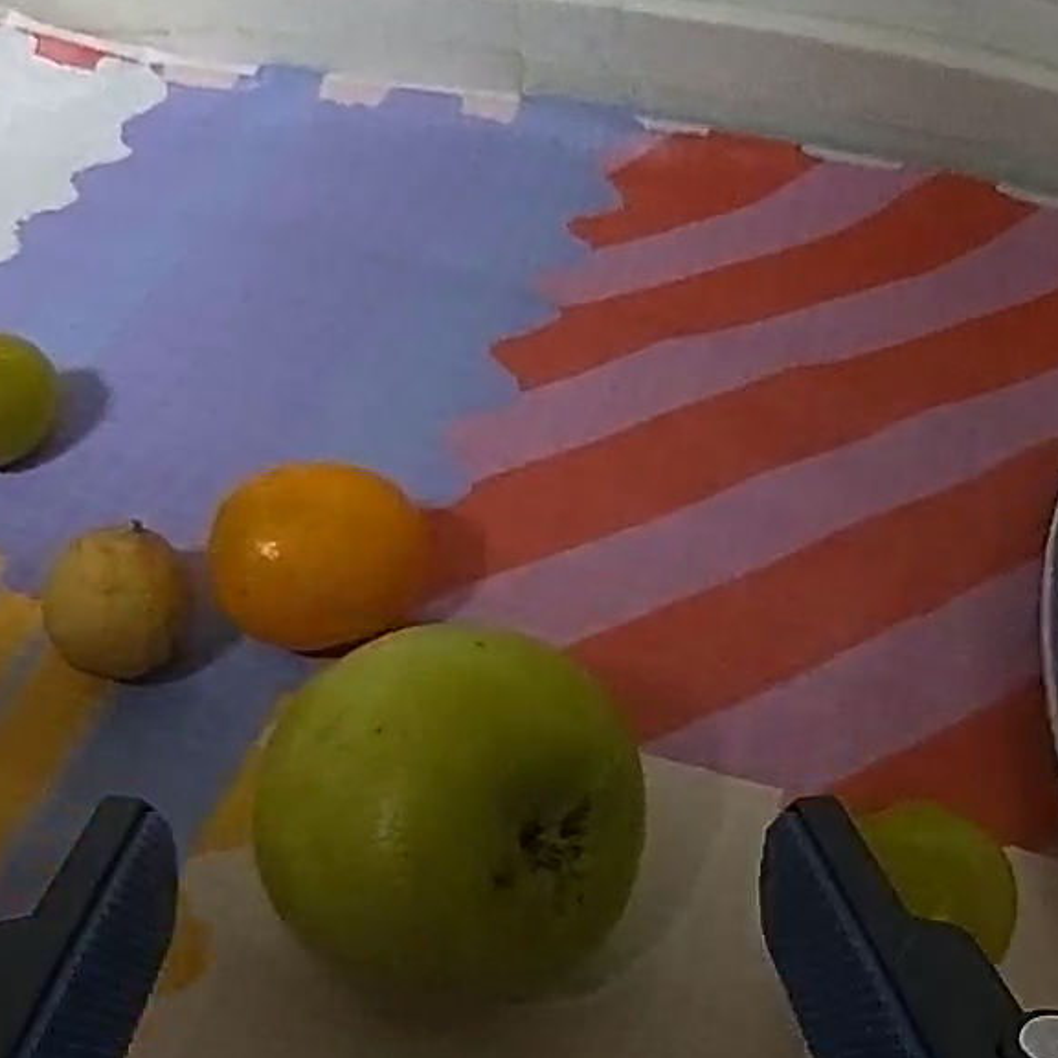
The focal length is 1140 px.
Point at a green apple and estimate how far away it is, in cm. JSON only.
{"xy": [447, 816], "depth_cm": 12.2}
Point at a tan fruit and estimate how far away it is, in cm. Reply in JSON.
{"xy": [120, 583], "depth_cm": 17.5}
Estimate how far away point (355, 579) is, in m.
0.175
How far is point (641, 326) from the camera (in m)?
0.246
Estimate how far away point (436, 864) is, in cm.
12.1
